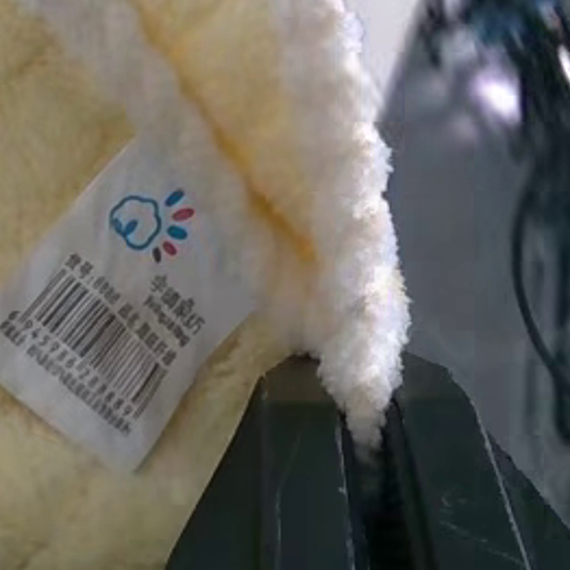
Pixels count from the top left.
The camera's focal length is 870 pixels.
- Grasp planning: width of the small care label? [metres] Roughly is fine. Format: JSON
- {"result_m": 0.03}
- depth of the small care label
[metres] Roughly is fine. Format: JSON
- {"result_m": 0.10}
